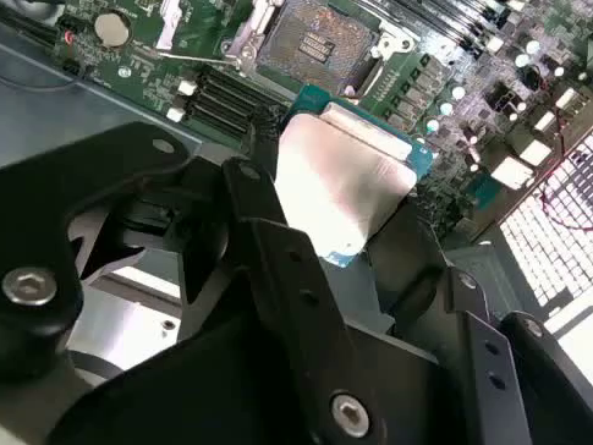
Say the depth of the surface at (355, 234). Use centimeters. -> Approximately 15.8 cm
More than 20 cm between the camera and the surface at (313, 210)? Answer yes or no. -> No
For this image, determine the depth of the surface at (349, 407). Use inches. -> Approximately 2.5 in
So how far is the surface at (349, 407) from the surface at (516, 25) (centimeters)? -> Approximately 28.5 cm
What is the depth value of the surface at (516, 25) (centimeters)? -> Approximately 27.9 cm
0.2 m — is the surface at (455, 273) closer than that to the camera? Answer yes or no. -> Yes
